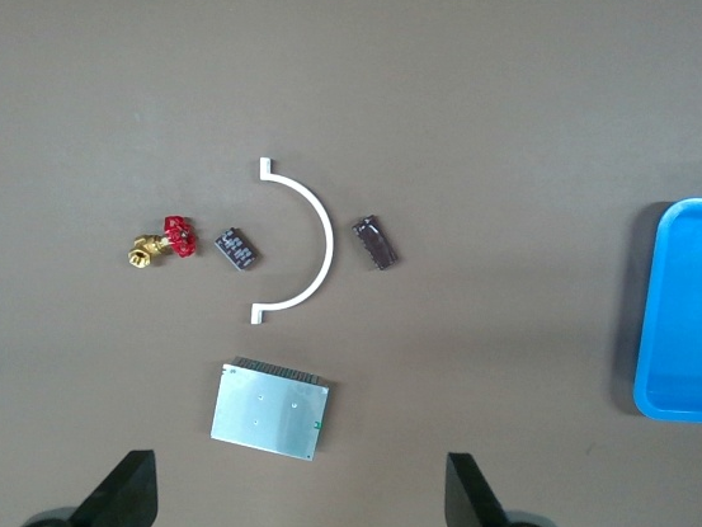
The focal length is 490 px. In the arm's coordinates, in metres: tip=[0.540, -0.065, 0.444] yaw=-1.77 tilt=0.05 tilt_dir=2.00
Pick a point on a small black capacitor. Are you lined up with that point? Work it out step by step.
Small black capacitor: pixel (236, 249)
Going straight down, the gripper lands at: (339, 300)
Offset right in the picture ≈ -0.118 m
Offset up in the picture ≈ 0.066 m
Picture right, in the arm's axes = (cos(yaw), sin(yaw)) = (cos(-1.77), sin(-1.77)) = (-0.198, -0.980)
Picture up, in the arm's axes = (-sin(yaw), cos(yaw)) = (0.980, -0.198)
Move = offset right × picture right + offset up × picture up = -0.118 × (-0.198, -0.980) + 0.066 × (0.980, -0.198) = (0.088, 0.103) m
Target = tip + move = (0.540, -0.065) + (0.088, 0.103) = (0.628, 0.038) m
Length of the move = √(0.088² + 0.103²) = 0.135 m
Lined up (within 0.02 m)? 0.135 ≥ 0.02, so no
